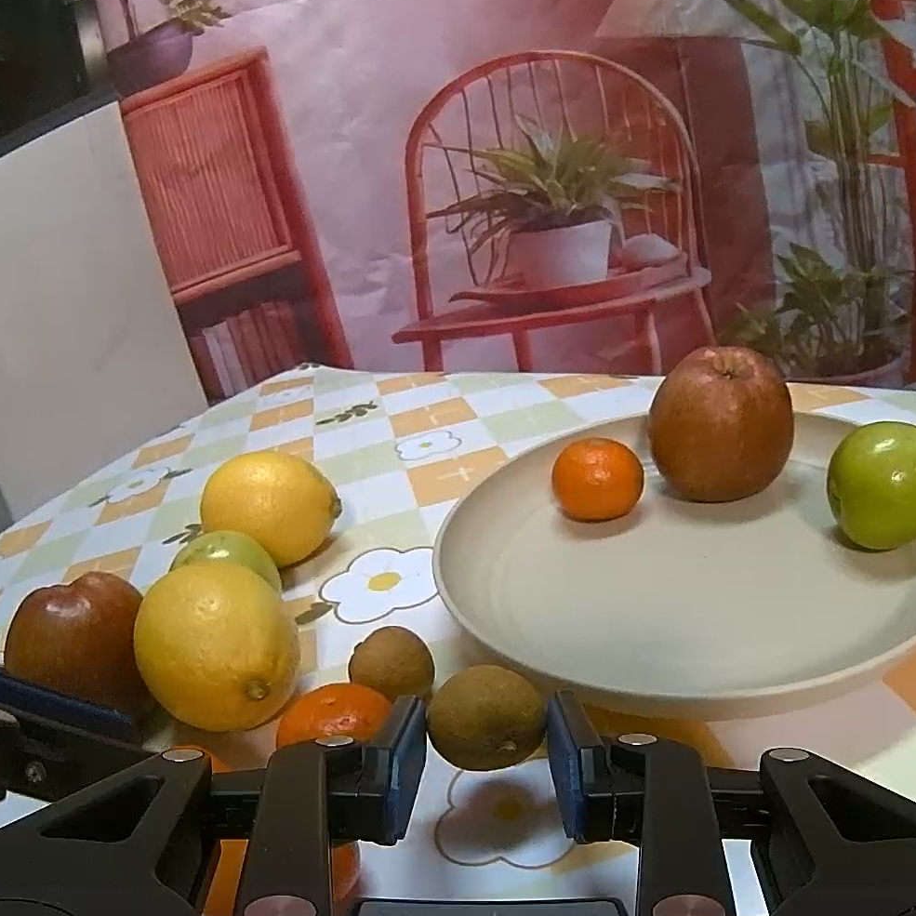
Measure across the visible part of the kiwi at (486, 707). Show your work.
Real size ≈ 2.3 cm
Opposite edges: (486, 665), (486, 770)
Size in the image = 770 - 665 = 105 px
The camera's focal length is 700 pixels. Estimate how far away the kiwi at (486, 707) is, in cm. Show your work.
Distance = focal length × real size / size in the image = 700 × 2.3 / 105 = 15.3 cm
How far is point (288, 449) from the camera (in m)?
0.471
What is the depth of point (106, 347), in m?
1.091
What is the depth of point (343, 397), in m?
0.562
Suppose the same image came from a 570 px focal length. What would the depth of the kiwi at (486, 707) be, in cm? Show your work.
Distance = focal length × real size / size in the image = 570 × 2.3 / 105 = 12.5 cm
